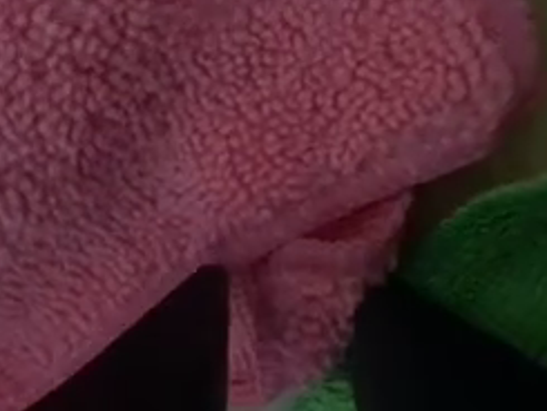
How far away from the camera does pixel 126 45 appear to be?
0.10 meters

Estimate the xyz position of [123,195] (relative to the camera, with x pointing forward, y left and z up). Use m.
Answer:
(0.104, 0.022, 0.002)

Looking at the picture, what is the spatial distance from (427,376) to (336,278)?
0.067 ft

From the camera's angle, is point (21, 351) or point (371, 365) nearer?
point (371, 365)

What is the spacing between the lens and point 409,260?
9.6 cm

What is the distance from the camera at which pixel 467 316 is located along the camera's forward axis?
3.72 inches

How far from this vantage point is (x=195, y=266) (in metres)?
0.10

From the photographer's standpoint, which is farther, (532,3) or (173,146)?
(173,146)

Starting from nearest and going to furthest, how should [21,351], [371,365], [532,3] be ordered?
[532,3]
[371,365]
[21,351]

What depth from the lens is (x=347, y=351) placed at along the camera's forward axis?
0.10 m

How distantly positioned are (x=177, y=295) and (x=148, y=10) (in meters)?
0.04

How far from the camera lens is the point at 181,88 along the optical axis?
97 mm

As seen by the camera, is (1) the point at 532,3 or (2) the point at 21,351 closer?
(1) the point at 532,3

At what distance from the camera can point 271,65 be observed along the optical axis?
9.2 centimetres

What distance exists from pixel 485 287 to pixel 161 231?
45 mm

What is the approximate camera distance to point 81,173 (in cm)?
10.3

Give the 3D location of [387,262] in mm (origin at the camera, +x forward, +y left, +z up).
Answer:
(95, -15, -7)

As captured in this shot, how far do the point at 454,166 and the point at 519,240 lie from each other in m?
0.01

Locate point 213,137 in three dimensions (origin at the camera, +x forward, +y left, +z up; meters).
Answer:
(0.097, 0.008, 0.009)

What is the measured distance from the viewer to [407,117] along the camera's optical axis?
0.285 ft

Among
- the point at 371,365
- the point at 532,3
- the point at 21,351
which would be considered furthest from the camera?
the point at 21,351

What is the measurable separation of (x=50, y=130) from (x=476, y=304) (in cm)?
6.2
